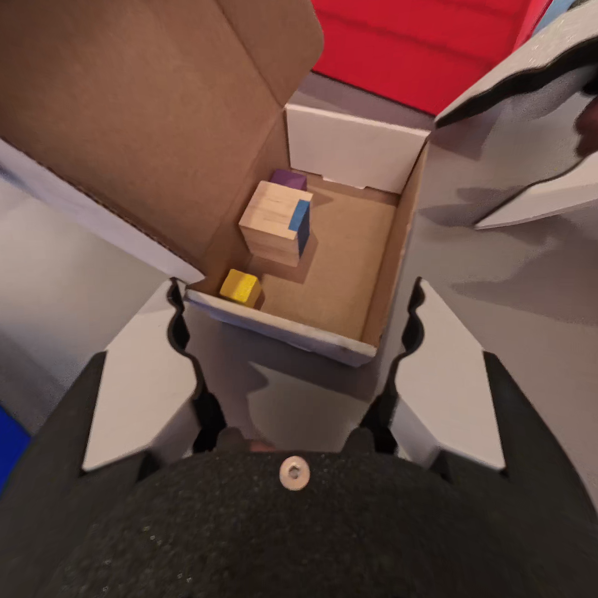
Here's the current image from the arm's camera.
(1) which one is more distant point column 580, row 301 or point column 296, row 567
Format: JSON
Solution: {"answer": "point column 580, row 301"}
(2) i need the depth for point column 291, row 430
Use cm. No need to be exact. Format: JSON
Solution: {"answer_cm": 16}
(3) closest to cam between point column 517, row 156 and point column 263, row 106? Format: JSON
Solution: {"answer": "point column 263, row 106"}
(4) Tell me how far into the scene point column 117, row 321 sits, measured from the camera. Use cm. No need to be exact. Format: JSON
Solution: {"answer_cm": 19}
